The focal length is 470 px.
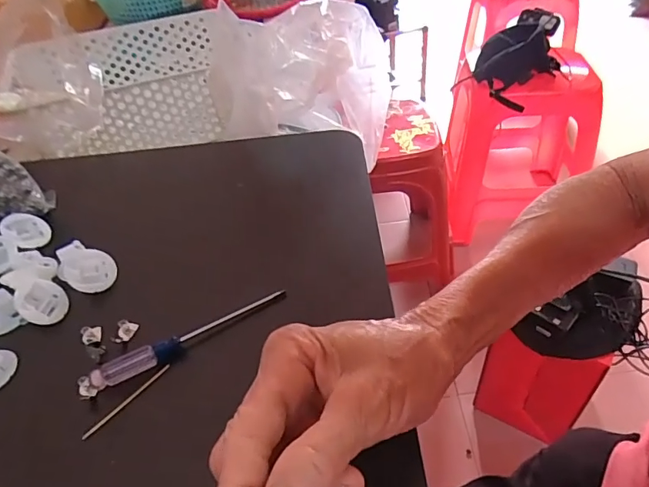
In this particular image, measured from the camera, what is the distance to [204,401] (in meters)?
0.312

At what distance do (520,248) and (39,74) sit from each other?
740mm

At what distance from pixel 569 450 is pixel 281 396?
1.036 ft

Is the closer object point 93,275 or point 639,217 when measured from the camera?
point 639,217

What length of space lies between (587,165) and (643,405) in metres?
0.638

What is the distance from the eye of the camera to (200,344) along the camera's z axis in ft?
1.058

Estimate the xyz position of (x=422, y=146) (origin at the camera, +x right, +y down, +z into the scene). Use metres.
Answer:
(0.219, -0.215, 1.012)

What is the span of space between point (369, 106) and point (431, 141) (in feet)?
1.537

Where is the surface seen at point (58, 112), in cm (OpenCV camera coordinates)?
(-31.0, -15.4, 58.5)

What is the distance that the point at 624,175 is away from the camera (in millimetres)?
306

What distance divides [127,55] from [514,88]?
81.5 centimetres

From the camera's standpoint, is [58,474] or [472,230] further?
[472,230]

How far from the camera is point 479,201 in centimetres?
128.0

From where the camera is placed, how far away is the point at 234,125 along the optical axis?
58.3 cm

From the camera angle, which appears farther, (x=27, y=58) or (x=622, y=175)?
(x=27, y=58)

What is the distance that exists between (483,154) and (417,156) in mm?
269

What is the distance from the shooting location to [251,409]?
0.191m

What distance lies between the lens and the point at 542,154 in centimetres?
157.3

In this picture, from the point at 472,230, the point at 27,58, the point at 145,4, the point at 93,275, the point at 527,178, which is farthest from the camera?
the point at 527,178

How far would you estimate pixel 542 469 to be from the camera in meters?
0.384

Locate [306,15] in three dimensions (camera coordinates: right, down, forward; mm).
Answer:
(-18, -244, 501)

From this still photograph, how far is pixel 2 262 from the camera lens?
378mm

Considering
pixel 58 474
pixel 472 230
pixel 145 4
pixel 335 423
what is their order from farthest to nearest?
1. pixel 472 230
2. pixel 145 4
3. pixel 58 474
4. pixel 335 423
